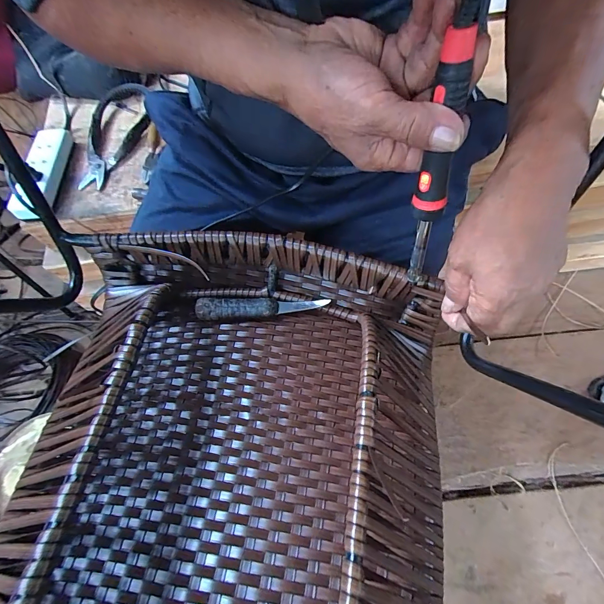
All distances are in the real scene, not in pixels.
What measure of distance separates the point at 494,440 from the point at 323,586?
49.9 cm

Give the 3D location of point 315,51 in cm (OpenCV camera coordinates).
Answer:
(0.8, -14.8, 19.9)

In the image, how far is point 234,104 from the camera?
301 millimetres

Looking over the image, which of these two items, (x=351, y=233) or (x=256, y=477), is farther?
(x=351, y=233)

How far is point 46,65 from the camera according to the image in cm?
57.6

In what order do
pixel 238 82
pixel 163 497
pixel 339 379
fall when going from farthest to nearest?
pixel 339 379 > pixel 163 497 > pixel 238 82

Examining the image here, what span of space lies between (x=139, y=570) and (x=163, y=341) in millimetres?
200

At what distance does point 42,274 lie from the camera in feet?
2.633

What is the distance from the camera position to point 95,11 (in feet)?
0.736

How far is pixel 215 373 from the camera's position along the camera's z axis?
1.107 feet

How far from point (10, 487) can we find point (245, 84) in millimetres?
571

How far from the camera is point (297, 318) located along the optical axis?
381 millimetres

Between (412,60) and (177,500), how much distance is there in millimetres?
355

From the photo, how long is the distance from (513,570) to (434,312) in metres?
0.486

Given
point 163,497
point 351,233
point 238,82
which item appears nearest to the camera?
point 238,82

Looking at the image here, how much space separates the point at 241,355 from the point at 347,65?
10.41 inches

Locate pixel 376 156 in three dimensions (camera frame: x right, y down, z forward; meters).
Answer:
(0.049, -0.097, 0.224)

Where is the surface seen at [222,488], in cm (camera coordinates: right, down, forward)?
(-6.6, 15.7, 26.9)

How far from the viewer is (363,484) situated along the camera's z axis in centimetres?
20.9

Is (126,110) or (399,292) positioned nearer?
(399,292)

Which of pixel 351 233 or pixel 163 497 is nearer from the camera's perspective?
pixel 163 497

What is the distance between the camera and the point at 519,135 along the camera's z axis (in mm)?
217

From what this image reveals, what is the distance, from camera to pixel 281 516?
0.847 feet
